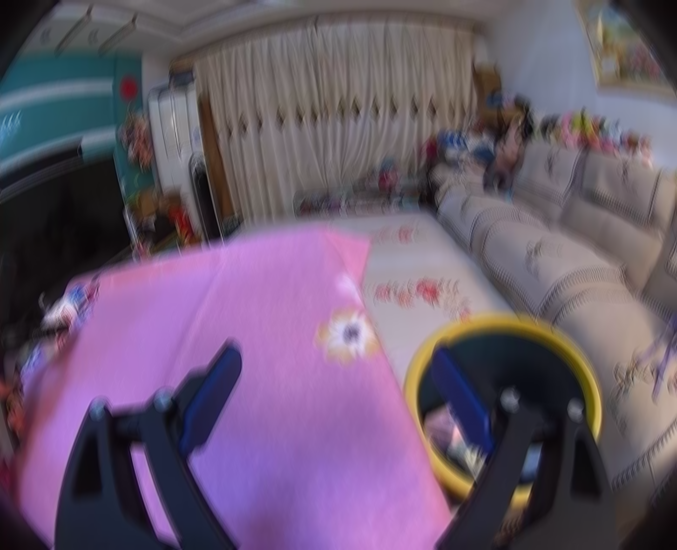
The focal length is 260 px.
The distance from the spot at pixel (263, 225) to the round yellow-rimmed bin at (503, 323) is 2.38 metres.
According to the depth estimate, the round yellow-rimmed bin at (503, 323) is 0.27 metres from the camera.
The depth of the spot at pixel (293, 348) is 0.23 metres.
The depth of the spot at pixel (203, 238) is 2.30 metres.
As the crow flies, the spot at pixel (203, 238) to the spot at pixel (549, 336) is 2.63 metres.
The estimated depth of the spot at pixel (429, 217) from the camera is 2.04 metres.
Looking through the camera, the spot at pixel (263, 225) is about 2.40 metres away.
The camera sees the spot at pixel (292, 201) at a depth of 2.74 metres.
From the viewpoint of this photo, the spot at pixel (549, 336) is 0.23 metres away.
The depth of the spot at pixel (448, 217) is 1.66 metres.
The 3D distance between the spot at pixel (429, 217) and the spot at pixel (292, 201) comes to 1.48 metres.
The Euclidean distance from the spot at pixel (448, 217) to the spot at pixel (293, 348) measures 1.72 metres.
